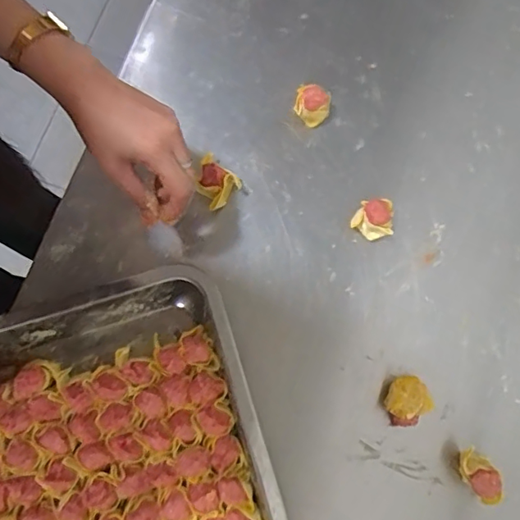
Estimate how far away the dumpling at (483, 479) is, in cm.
48.1
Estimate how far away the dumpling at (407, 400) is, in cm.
49.8
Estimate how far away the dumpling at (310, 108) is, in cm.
55.4
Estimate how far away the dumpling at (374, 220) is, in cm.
52.7
